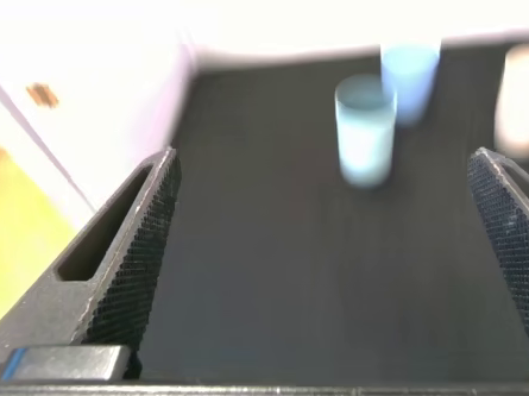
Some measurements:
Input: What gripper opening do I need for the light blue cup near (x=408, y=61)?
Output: 7 cm
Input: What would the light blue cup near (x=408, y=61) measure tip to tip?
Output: 11 cm
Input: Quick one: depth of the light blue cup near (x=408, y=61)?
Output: 52 cm
